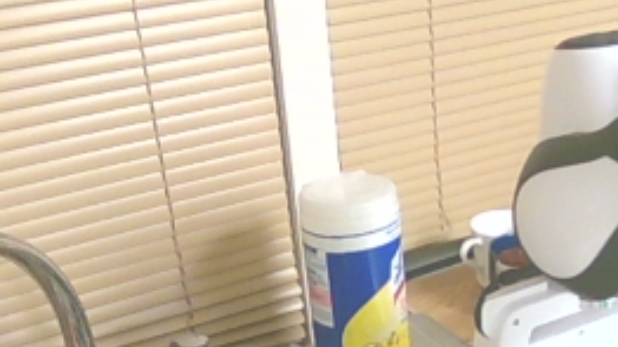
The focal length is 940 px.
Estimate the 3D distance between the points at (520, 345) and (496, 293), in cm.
4.4
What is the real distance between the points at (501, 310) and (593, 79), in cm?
17.7
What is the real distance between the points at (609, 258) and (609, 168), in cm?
5.2
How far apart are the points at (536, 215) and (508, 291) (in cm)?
14.4
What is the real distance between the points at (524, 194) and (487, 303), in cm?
13.9
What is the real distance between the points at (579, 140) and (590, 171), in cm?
2.3
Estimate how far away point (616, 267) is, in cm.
53.5
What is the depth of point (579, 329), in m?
0.718
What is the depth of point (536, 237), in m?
0.561
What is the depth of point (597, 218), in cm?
52.6
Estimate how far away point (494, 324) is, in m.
0.689
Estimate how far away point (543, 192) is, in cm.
55.1
